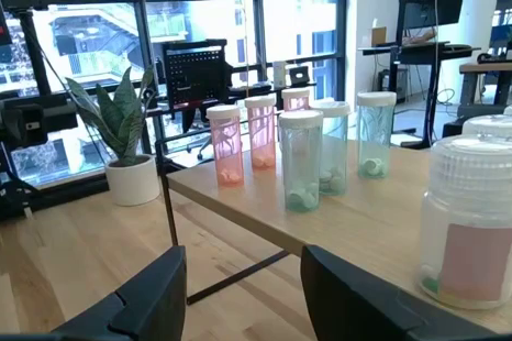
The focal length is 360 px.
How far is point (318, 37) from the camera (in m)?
3.875
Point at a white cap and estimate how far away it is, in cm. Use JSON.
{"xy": [374, 99], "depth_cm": 24.9}
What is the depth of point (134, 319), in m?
0.063
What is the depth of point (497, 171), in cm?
11.8
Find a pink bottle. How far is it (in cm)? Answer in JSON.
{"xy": [222, 114], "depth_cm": 26.8}
